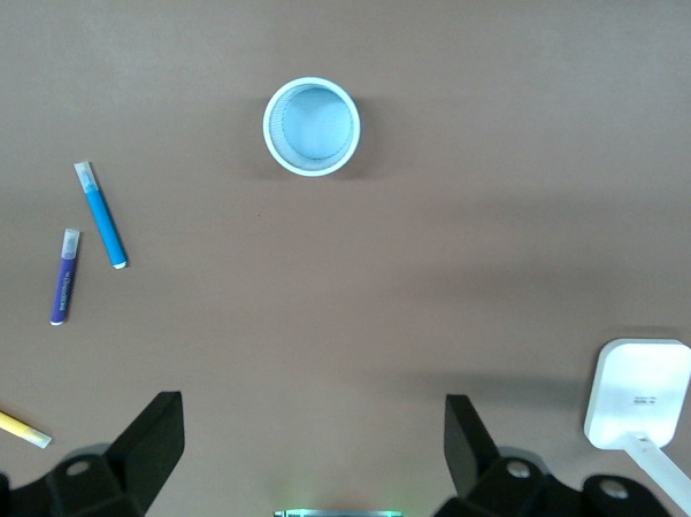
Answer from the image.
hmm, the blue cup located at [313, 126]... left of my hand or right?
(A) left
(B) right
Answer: (A)
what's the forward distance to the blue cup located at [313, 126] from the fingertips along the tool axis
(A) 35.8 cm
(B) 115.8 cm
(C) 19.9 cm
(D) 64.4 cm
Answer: (A)
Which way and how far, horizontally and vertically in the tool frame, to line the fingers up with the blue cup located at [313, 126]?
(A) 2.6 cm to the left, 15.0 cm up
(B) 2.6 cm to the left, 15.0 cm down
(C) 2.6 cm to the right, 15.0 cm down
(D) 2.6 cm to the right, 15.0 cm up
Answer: (A)
